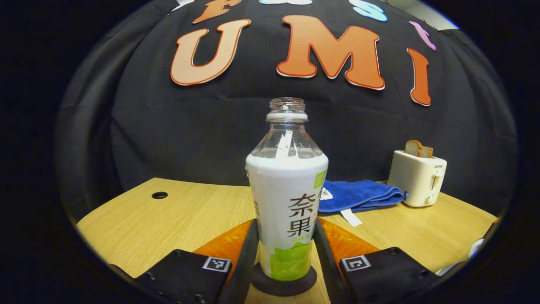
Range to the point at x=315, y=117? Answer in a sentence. The point at x=315, y=117 sits about 42.0 centimeters away.
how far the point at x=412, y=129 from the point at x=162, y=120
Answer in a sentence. They're about 90.8 centimeters apart.
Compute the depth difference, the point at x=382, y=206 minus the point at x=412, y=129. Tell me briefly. Just about -7.6 centimeters.
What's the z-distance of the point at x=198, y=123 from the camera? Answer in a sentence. It's 43.2 centimeters away.
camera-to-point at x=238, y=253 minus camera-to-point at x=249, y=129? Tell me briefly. About -35.6 centimeters.
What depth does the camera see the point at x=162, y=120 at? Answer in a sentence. I'd estimate 42.9 centimeters.
